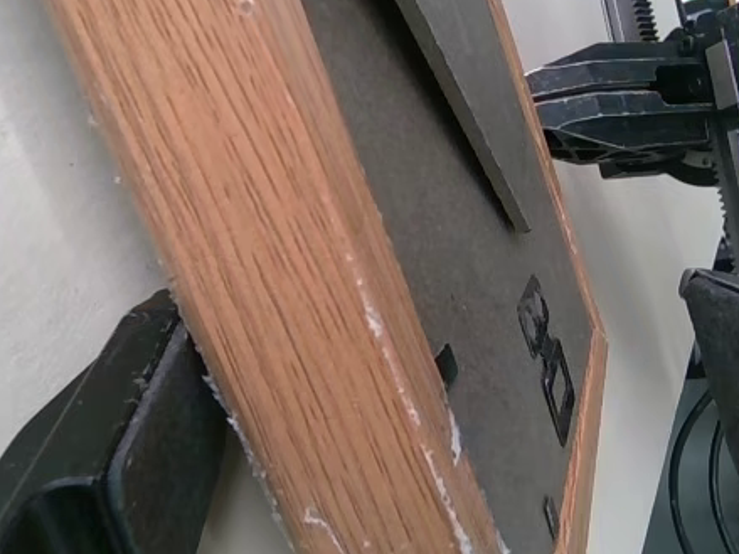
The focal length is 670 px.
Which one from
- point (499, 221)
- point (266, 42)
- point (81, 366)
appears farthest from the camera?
point (499, 221)

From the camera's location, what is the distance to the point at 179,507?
7.5 cm

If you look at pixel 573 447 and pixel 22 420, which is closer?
pixel 22 420

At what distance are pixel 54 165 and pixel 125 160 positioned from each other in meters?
0.02

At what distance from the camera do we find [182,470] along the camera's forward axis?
7.6 centimetres

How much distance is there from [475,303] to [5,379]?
69mm

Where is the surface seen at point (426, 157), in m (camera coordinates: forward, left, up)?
(0.107, -0.009, 0.019)

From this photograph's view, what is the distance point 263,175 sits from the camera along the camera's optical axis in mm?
71

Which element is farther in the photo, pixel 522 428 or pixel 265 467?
pixel 522 428

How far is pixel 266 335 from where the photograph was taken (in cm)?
7.4

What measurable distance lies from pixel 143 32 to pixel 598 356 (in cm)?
14.5

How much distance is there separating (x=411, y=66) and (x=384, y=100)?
0.053ft

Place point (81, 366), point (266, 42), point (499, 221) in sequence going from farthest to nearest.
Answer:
point (499, 221)
point (81, 366)
point (266, 42)

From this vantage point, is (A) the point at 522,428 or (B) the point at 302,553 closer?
(B) the point at 302,553

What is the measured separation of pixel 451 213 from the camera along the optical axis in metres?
0.11

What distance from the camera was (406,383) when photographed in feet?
0.24

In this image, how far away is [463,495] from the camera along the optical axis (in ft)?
0.25

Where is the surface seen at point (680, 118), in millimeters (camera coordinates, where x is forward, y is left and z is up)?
(190, -92, 47)

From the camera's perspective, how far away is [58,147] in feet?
0.30

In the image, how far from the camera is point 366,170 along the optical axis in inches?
3.33

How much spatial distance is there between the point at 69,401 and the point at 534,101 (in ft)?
0.50

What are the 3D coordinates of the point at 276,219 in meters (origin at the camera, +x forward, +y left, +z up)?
(0.071, 0.010, 0.006)

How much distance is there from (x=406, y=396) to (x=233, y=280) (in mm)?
23
